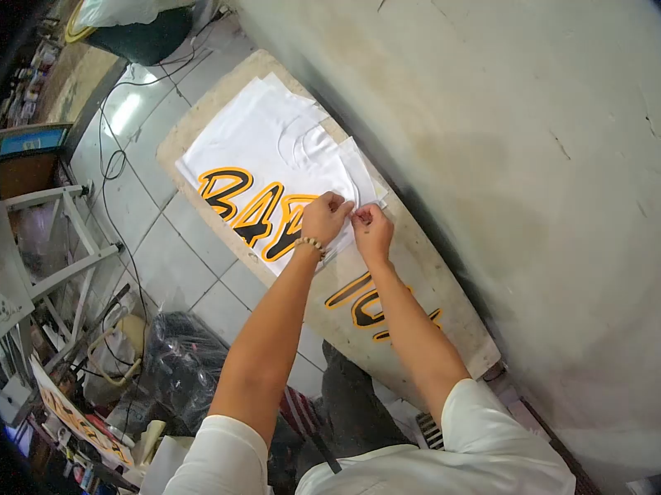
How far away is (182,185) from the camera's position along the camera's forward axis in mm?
521

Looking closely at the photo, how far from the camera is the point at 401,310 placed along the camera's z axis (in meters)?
0.41

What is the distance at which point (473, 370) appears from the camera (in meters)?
0.72

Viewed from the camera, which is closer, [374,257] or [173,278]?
[374,257]

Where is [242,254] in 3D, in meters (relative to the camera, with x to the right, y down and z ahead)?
(-0.210, 0.016, 0.578)

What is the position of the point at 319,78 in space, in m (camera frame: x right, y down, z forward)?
(-0.040, -0.452, 0.574)

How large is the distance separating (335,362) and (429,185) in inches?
20.76

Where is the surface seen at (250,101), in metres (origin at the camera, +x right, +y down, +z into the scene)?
(-0.183, -0.322, 0.477)

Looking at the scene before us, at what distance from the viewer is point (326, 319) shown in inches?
24.96

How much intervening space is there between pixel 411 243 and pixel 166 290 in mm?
1034

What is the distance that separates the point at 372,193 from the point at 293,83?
0.31 meters

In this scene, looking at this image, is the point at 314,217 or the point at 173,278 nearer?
the point at 314,217

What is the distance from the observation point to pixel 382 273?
17.69 inches

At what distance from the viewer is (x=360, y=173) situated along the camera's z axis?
0.54 m

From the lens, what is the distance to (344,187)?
0.53 meters

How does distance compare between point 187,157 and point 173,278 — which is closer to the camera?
point 187,157

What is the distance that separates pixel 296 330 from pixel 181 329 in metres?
0.82

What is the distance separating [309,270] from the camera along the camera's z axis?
1.314ft

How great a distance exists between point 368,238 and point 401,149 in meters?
0.20

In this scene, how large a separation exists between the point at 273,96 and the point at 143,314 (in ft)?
3.81

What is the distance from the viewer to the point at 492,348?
707mm
